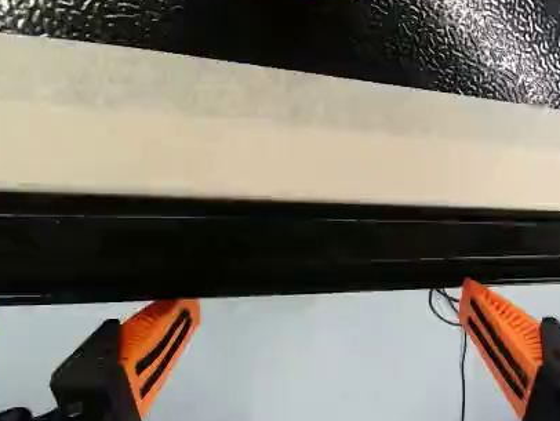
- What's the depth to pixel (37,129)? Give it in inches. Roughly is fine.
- 5 in, roughly.
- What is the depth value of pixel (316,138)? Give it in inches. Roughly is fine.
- The depth is 5 in.
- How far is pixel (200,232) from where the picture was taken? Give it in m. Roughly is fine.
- 0.14 m from the camera.
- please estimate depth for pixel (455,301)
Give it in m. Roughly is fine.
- 1.01 m or so.
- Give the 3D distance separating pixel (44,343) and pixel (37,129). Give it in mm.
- Close to 916 mm.
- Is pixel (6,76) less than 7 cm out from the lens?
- no
